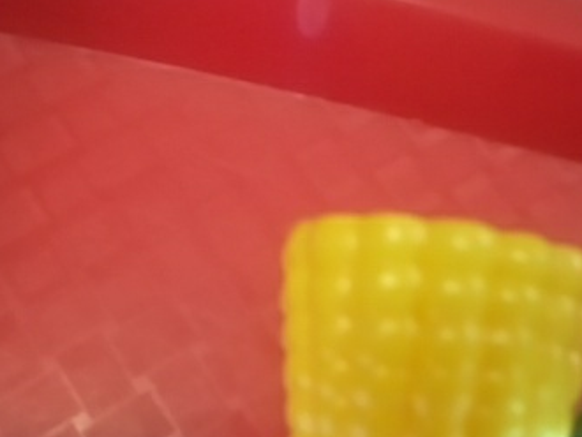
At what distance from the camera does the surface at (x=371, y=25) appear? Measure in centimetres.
Approx. 7.7 cm.
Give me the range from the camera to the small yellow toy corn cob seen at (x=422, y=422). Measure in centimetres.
Approx. 5.2 cm.
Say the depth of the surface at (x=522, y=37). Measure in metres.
Approx. 0.073 m.
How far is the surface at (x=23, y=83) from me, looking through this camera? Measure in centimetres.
Approx. 8.6 cm.
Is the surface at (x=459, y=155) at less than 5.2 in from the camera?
Yes.
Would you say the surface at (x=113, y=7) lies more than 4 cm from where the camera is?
Yes.
